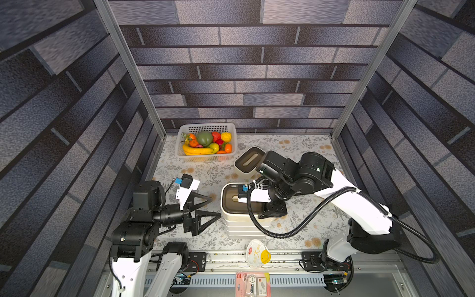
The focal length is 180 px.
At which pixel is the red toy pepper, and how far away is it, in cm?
(216, 136), 113.4 cm
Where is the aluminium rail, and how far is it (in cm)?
(225, 265), 75.2 cm
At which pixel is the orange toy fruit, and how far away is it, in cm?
(228, 147), 108.9 cm
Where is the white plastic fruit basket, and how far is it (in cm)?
(230, 127), 115.4 cm
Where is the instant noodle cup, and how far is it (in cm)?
(257, 254), 69.3 cm
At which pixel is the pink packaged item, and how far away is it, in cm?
(245, 281), 71.1 cm
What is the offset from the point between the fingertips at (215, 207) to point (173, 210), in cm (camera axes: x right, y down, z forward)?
-10.6, -1.1, -6.7
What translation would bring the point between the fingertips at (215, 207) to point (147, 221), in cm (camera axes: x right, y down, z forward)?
-15.3, -0.1, -11.5
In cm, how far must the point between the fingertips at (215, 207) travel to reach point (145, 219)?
19.5
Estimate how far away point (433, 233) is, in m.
0.629
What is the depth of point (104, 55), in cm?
73.9
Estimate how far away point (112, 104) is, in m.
0.777
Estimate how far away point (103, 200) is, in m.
0.730
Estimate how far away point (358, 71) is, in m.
0.942
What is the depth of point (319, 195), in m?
0.406
